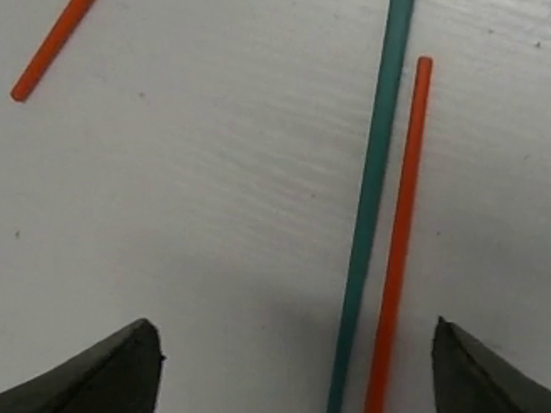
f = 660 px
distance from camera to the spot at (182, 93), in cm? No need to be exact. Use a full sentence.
The spot at (182, 93) lies at roughly 22 cm from the camera.
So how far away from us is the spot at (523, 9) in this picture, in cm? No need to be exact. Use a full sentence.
The spot at (523, 9) has a depth from the camera of 19 cm.
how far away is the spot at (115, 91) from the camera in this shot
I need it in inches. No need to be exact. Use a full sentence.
Looking through the camera, the spot at (115, 91) is about 9 in away.
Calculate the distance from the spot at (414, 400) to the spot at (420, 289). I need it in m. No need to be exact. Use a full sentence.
The spot at (414, 400) and the spot at (420, 289) sit about 0.04 m from each other.
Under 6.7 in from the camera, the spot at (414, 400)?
no
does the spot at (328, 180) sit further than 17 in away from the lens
no
